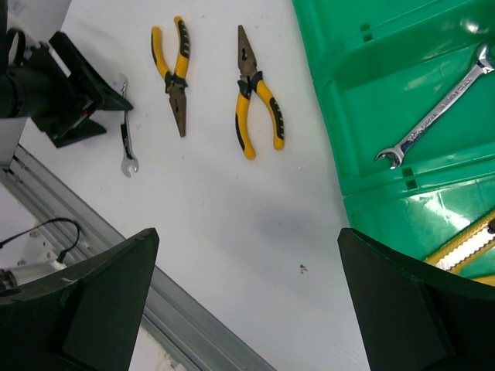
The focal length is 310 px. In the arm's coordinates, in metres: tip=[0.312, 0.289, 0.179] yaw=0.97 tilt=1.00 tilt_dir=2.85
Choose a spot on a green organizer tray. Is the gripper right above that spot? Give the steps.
Green organizer tray: pixel (385, 58)
Spot straight below the gripper: (326, 224)
Offset right in the picture ≈ 0.065 m
Offset up in the picture ≈ 0.145 m
Picture right, in the arm's axes = (cos(yaw), sin(yaw)) = (cos(0.97), sin(0.97)) = (0.565, 0.825)
Picture up, in the arm's axes = (-sin(yaw), cos(yaw)) = (-0.825, 0.565)
Move = offset right * picture right + offset up * picture up = 0.065 * (0.565, 0.825) + 0.145 * (-0.825, 0.565) = (-0.083, 0.136) m
Target = tip + move = (0.312, 0.289) + (-0.083, 0.136) = (0.229, 0.425) m
Distance to move = sqrt((-0.083)^2 + 0.136^2) = 0.159 m
Lined up (within 0.02 m)? 0.159 >= 0.02, so no
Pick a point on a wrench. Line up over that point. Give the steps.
Wrench: pixel (396, 154)
Spot straight below the gripper: (326, 224)
Offset right in the picture ≈ 0.070 m
Offset up in the picture ≈ 0.067 m
Picture right, in the arm's axes = (cos(yaw), sin(yaw)) = (cos(0.97), sin(0.97)) = (0.565, 0.825)
Picture up, in the arm's axes = (-sin(yaw), cos(yaw)) = (-0.825, 0.565)
Move = offset right * picture right + offset up * picture up = 0.070 * (0.565, 0.825) + 0.067 * (-0.825, 0.565) = (-0.016, 0.096) m
Target = tip + move = (0.312, 0.289) + (-0.016, 0.096) = (0.296, 0.385) m
Distance to move = sqrt((-0.016)^2 + 0.096^2) = 0.097 m
Lined up to begin with (within 0.02 m)? 0.097 >= 0.02, so no
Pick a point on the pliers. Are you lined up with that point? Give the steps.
Pliers: pixel (175, 84)
Spot straight below the gripper: (326, 224)
Offset right in the picture ≈ -0.186 m
Offset up in the picture ≈ 0.181 m
Picture right, in the arm's axes = (cos(yaw), sin(yaw)) = (cos(0.97), sin(0.97)) = (0.565, 0.825)
Picture up, in the arm's axes = (-sin(yaw), cos(yaw)) = (-0.825, 0.565)
Move = offset right * picture right + offset up * picture up = -0.186 * (0.565, 0.825) + 0.181 * (-0.825, 0.565) = (-0.254, -0.051) m
Target = tip + move = (0.312, 0.289) + (-0.254, -0.051) = (0.058, 0.238) m
Distance to move = sqrt((-0.254)^2 + (-0.051)^2) = 0.259 m
Lined up (within 0.02 m)? 0.259 >= 0.02, so no
